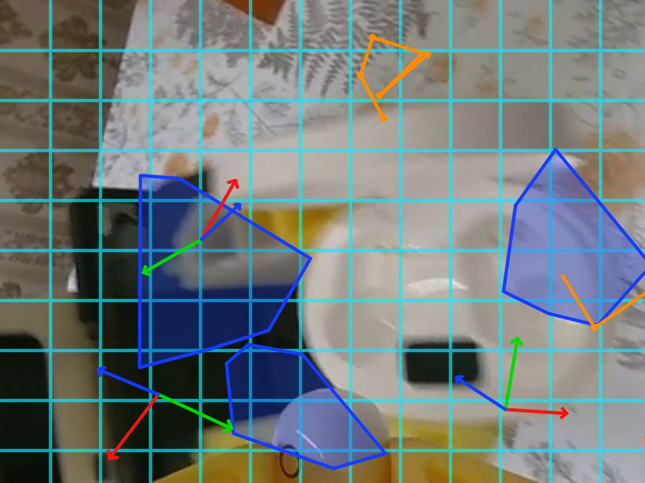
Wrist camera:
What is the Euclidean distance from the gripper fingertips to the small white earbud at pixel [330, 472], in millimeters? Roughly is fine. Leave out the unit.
7
